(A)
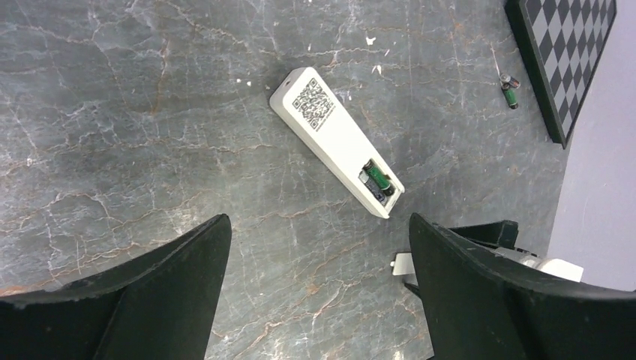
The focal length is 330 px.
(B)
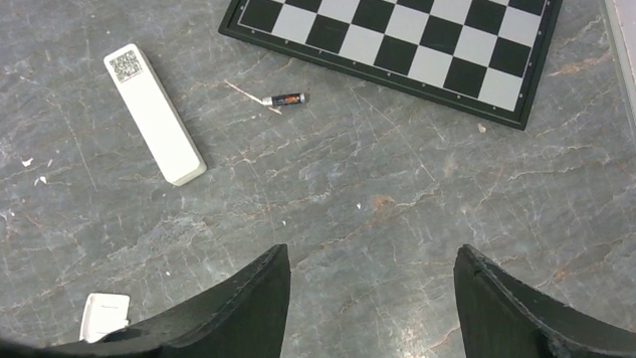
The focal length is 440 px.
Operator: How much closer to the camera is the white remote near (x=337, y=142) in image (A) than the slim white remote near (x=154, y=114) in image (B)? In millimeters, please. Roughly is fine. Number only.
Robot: 171
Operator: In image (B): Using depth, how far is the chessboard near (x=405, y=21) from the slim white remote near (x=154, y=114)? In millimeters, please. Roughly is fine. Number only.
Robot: 260
